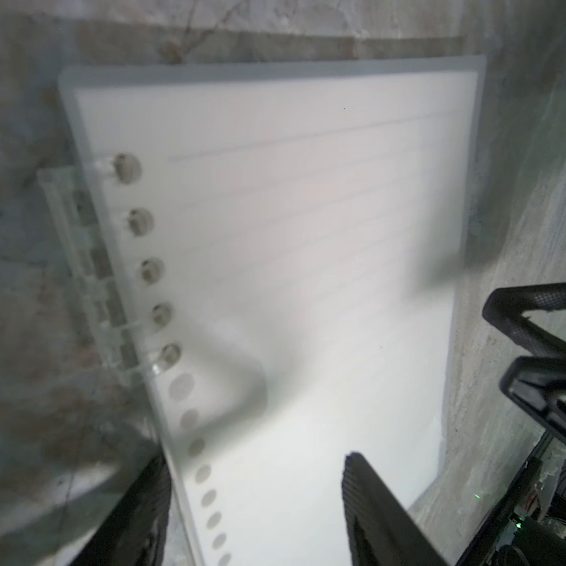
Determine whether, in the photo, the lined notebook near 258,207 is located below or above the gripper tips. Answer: Above
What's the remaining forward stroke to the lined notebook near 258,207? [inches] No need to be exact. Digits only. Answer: 1
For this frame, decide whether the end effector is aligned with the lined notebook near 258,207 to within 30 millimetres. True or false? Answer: False
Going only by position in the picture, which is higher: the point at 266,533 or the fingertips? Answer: The fingertips
